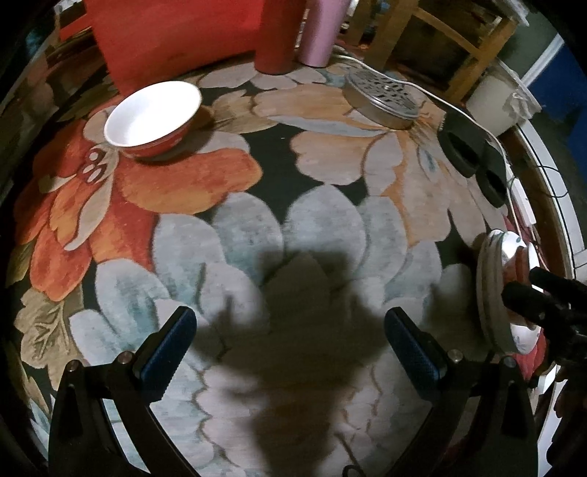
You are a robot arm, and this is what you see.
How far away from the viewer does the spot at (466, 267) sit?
Approx. 9.5 inches.
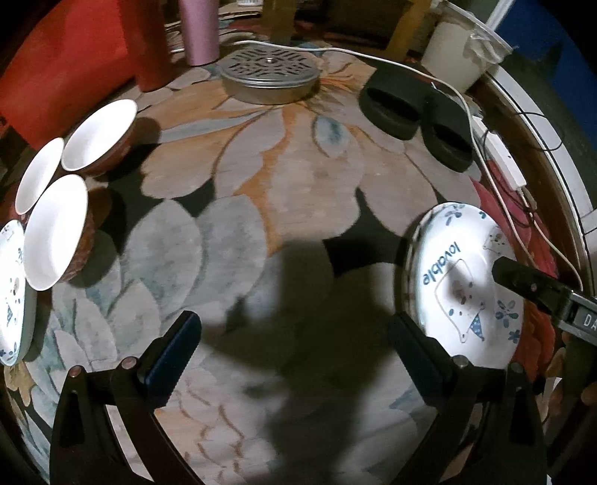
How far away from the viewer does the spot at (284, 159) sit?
Approx. 8.8 inches.
